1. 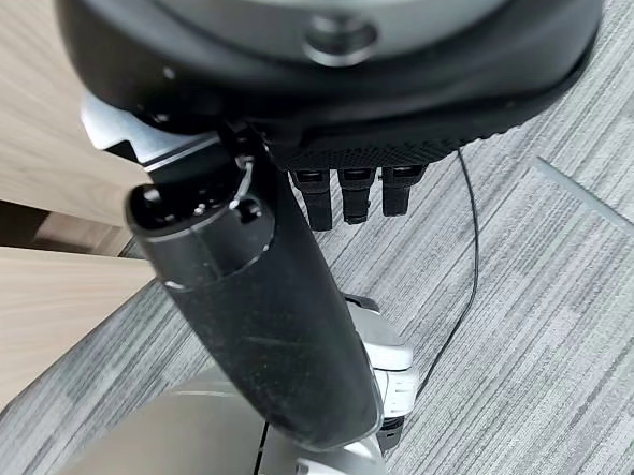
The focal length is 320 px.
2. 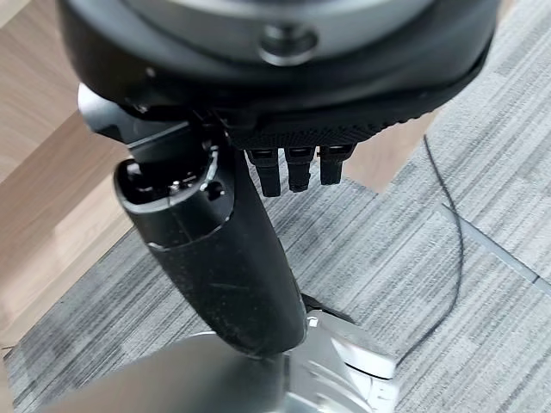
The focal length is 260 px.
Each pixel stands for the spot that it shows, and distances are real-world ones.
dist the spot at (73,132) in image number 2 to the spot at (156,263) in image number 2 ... 38.8 cm
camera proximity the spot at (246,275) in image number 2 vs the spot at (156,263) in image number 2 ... The spot at (246,275) in image number 2
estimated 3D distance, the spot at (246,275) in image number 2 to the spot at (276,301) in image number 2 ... 1.8 cm
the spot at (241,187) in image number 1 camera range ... 6.6 cm
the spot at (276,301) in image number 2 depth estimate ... 8.2 cm
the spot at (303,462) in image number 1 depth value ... 14.7 cm
